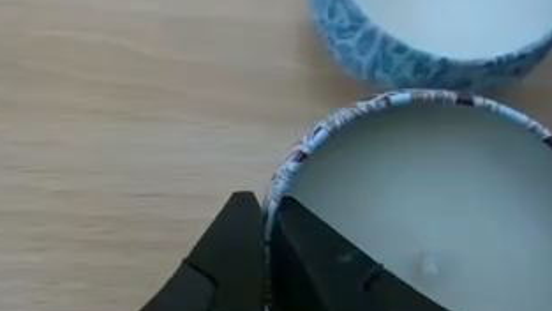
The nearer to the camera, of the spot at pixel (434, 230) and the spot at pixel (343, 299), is the spot at pixel (343, 299).
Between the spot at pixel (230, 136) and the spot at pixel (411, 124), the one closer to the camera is the spot at pixel (411, 124).
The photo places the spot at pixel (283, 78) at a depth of 25.3 centimeters.
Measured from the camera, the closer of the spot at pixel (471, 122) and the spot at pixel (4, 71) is the spot at pixel (471, 122).
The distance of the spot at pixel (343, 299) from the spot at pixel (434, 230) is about 5.1 centimeters.
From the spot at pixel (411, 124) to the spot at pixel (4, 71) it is 19.3 centimeters.
